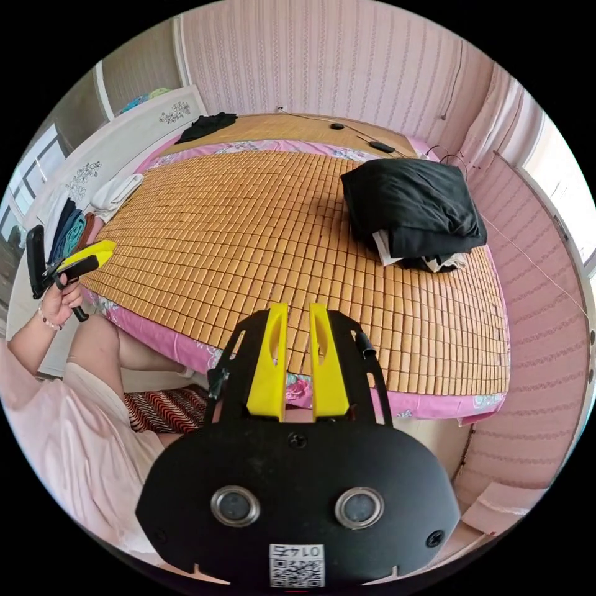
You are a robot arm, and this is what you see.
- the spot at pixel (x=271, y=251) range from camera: 0.344 m.
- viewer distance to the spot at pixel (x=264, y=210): 0.391 m.
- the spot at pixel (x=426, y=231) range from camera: 0.246 m.
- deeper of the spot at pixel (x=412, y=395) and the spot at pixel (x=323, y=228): The spot at pixel (x=323, y=228).
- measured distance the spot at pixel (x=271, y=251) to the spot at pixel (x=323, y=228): 0.132 m.
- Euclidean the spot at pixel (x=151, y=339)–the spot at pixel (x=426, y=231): 0.584 m.
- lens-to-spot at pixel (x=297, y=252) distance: 0.341 m.
